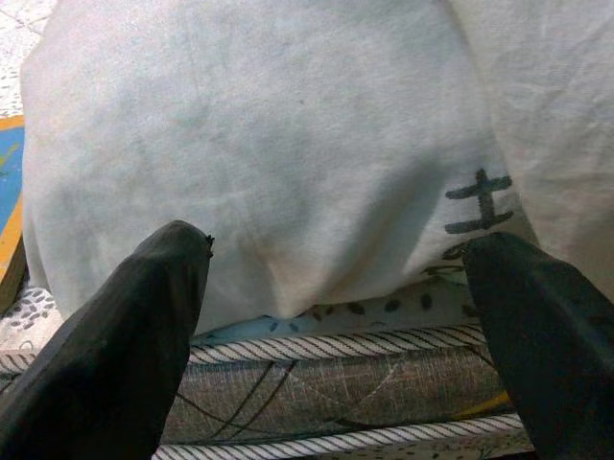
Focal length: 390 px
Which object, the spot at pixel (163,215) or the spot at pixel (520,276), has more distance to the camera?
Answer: The spot at pixel (163,215).
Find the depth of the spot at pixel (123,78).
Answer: 12.1cm.
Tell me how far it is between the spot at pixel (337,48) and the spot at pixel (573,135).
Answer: 5.6cm.
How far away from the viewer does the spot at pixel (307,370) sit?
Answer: 18.6cm.
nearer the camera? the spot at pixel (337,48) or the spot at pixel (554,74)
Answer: The spot at pixel (554,74).
